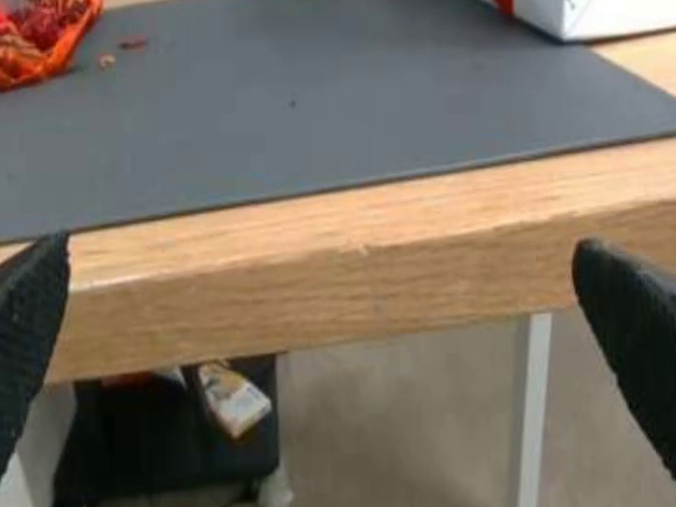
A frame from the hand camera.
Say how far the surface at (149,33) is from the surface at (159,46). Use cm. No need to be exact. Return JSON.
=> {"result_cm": 5}
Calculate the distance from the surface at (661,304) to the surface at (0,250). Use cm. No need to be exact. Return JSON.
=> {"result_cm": 16}
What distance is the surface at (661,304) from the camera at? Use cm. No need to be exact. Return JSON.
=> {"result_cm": 10}
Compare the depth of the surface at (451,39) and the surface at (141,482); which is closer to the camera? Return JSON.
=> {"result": "surface at (451,39)"}
